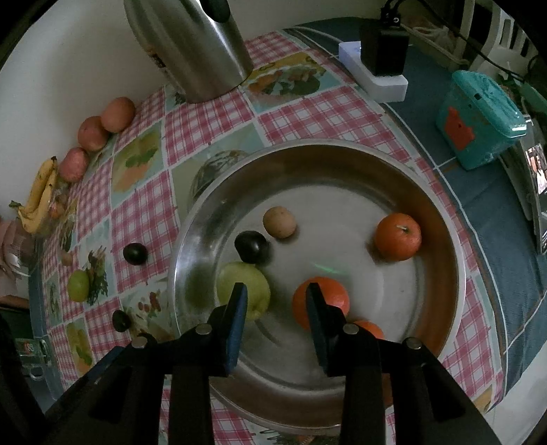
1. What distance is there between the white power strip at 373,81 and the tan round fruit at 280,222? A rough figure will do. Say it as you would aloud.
Nineteen centimetres.
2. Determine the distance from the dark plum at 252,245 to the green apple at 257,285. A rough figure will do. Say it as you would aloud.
Three centimetres.
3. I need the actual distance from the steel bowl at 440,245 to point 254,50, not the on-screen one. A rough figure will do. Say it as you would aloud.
Forty centimetres.
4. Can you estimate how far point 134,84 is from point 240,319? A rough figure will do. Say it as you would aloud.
Forty-seven centimetres.
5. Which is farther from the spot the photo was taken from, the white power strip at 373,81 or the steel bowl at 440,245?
The white power strip.
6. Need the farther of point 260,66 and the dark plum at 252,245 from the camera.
Point 260,66.
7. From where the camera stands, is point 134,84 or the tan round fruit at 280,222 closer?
The tan round fruit at 280,222.
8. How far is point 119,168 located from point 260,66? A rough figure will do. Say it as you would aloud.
Twenty-seven centimetres.
